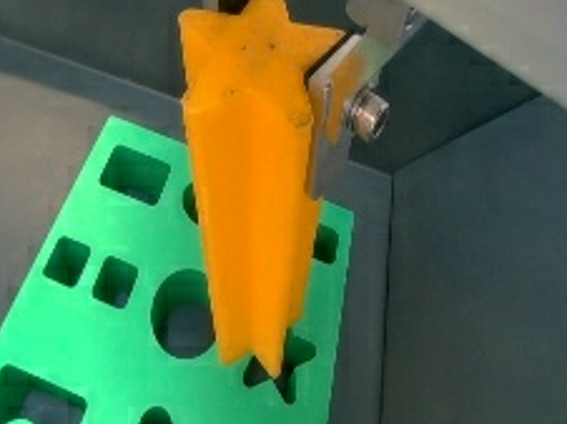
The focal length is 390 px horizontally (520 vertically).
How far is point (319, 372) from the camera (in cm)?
28.3
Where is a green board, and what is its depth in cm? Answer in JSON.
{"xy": [101, 397], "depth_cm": 25.8}
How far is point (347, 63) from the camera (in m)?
0.11
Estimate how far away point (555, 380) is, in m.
0.25
